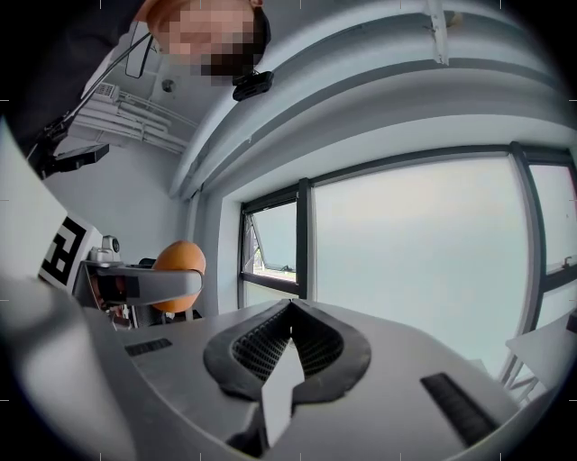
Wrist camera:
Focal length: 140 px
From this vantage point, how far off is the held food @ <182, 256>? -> ~5.1 inches
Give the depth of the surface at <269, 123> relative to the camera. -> ~31.6 inches
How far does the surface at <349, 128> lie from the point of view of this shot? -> ~22.8 inches
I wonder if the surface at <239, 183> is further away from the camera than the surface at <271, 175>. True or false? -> True
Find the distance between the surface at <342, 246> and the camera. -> ~35.3 inches
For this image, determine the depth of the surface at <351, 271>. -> ~33.1 inches
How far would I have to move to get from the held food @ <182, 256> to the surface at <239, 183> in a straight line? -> ~47.4 inches
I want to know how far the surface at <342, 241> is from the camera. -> ~35.5 inches
